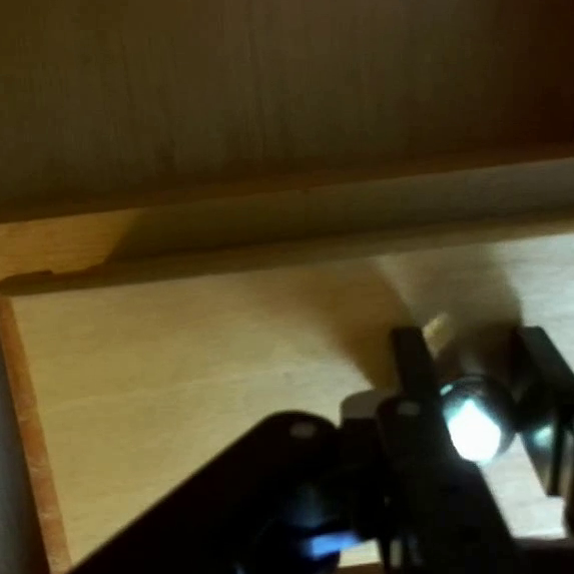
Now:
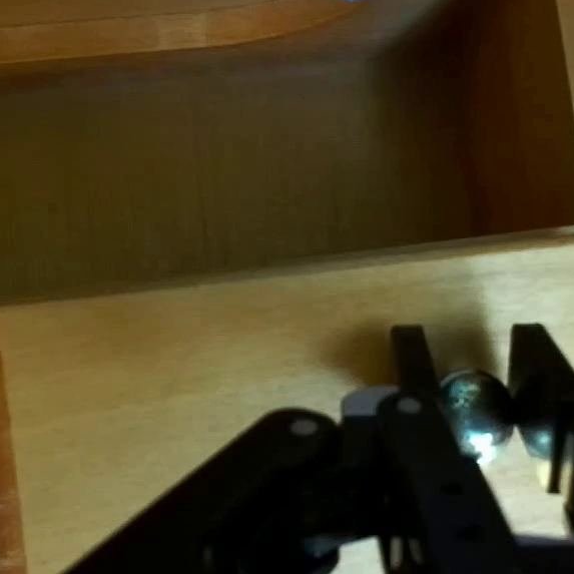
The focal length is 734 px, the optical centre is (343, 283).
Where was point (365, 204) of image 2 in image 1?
[450, 58]
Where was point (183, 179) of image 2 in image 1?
[233, 25]
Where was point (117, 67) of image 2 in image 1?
out of view
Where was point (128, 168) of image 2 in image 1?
[168, 11]
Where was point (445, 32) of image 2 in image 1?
out of view
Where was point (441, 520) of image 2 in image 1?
on the gripper
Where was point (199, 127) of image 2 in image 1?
out of view
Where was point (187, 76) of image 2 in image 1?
out of view
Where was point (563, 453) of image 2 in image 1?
on the gripper
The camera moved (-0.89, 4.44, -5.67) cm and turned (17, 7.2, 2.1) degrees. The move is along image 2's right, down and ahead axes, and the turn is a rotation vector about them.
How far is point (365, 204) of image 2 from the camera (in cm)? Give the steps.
Same point in image 1: (450, 58)
Lens distortion: small
Corrected for the turn = (450, 58) rotated by (-17, -7.2, -2.1) degrees = (350, 282)
Parallax in y = 282 - 204 = 78 px
Pixels from centre = 282 - 283 = -1 px
Depth = (focal length * move down - pixels from centre * move ahead) / parallax = (734 * 4.44 - (-1) * (-5.67)) / 78 = (3258.96 - 5.67) / 78 = 3253.29 / 78 = 41.7 cm
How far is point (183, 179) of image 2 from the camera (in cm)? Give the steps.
Same point in image 1: (233, 25)
Lens distortion: small
Corrected for the turn = (233, 25) rotated by (-17, -7.2, -2.1) degrees = (139, 255)
Parallax in y = 255 - 179 = 76 px
Pixels from centre = 255 - 283 = -28 px
Depth = (focal length * move down - pixels from centre * move ahead) / parallax = (734 * 4.44 - (-28) * (-5.67)) / 76 = (3258.96 - 158.76) / 76 = 3100.2 / 76 = 40.8 cm
